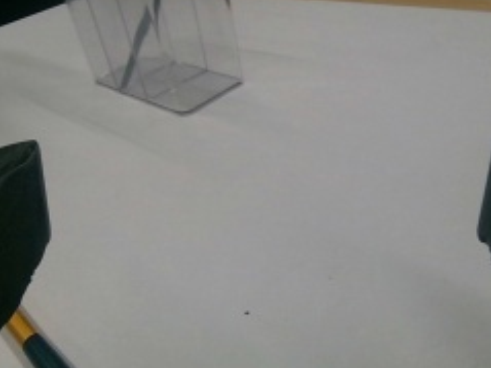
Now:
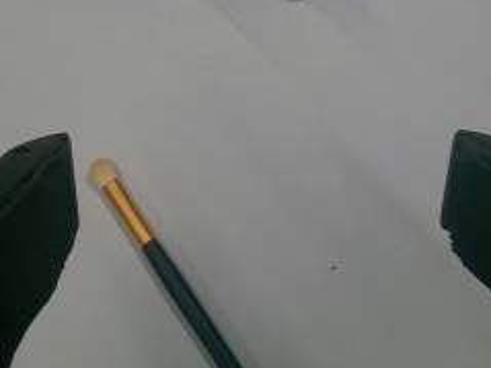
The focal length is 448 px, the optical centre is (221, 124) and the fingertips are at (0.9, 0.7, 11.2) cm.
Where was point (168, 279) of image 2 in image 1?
out of view
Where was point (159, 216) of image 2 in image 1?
[48, 314]
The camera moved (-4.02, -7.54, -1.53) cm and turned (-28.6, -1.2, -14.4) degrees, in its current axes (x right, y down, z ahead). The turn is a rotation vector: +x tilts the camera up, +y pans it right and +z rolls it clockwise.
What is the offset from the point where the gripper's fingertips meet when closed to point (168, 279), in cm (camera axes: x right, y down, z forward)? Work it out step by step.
Same point in image 1: out of view, so can't triangulate
Depth ≈ 17.8 cm
Right of the camera = (x - centre x) × depth / focal length = (168 - 221) × 17.8 / 448 = -2.1 cm
Down from the camera = (y - centre y) × depth / focal length = (279 - 124) × 17.8 / 448 = 6.2 cm
Offset = (right, down, depth) - fingertips = (-2.1, 6.2, 17.8) - (0.9, 0.7, 11.2) = (-3.0, 5.5, 6.6) cm
Between the fingers? no
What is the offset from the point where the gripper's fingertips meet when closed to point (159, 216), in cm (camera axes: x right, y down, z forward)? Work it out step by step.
Same point in image 1: (48, 314)
Lens distortion: small
Without the rotation = (48, 314) rotated by (28.6, 1.2, 14.4) degrees = (56, 38)
Parallax in y = 38 - 216 = -178 px
Pixels from centre = 38 - 124 = -86 px
Depth = (focal length × move down - pixels from centre × move ahead) / parallax = (448 × (-7.54) - (-86) × (-1.53)) / (-178) = (-3377.92 - 131.58) / (-178) = -3509.5 / (-178) = 19.7 cm
Right of the camera = (x - centre x) × depth / focal length = (159 - 221) × 19.7 / 448 = -2.7 cm
Down from the camera = (y - centre y) × depth / focal length = (216 - 124) × 19.7 / 448 = 4.0 cm
Offset = (right, down, depth) - fingertips = (-2.7, 4.0, 19.7) - (0.9, 0.7, 11.2) = (-3.6, 3.3, 8.5) cm
Between the fingers? no
